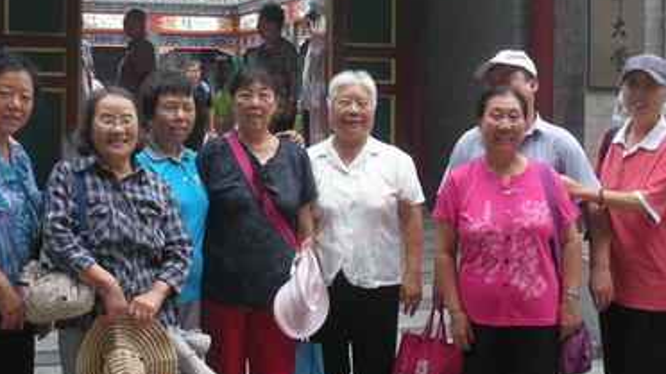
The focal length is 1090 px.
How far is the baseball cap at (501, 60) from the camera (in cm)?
404.0
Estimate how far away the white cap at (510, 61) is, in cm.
404.0
